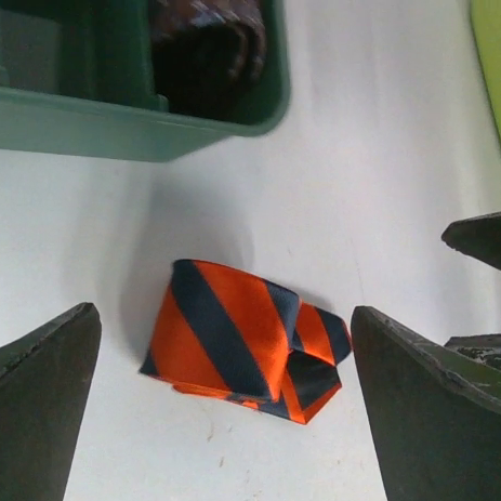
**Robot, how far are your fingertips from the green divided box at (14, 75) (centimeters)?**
16.8 centimetres

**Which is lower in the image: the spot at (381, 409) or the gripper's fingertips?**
the spot at (381, 409)

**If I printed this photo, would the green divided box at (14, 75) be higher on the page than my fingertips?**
yes

